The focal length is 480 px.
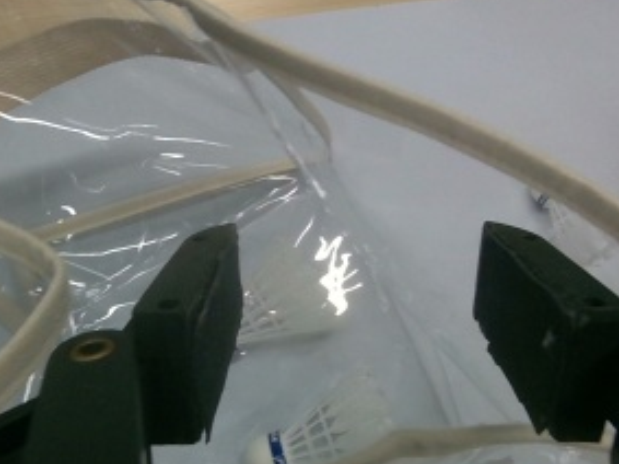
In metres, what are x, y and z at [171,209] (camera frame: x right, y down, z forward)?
(-0.087, -0.014, 0.299)

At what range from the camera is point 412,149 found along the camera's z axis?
36.7cm

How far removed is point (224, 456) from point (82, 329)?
107 mm

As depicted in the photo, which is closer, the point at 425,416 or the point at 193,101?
the point at 425,416

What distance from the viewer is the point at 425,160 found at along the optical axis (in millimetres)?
366

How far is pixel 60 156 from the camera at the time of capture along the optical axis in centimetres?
29.4

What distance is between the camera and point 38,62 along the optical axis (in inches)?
8.70

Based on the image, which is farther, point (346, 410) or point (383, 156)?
point (383, 156)

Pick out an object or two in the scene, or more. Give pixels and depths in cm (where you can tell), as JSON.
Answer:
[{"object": "cord handle", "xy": [506, 158]}, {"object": "shuttlecocks", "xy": [320, 432], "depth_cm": 27.5}]

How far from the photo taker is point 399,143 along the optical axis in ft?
1.20

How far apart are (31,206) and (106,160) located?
0.05 metres

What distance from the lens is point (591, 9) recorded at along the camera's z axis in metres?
0.49

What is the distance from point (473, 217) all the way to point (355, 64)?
0.15 metres

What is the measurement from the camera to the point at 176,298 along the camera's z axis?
0.239ft

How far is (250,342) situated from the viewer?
0.28m

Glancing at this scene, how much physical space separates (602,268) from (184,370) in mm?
390

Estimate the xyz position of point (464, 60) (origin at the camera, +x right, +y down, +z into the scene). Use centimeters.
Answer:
(13.8, -15.2, 41.8)

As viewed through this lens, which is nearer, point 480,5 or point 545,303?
point 545,303
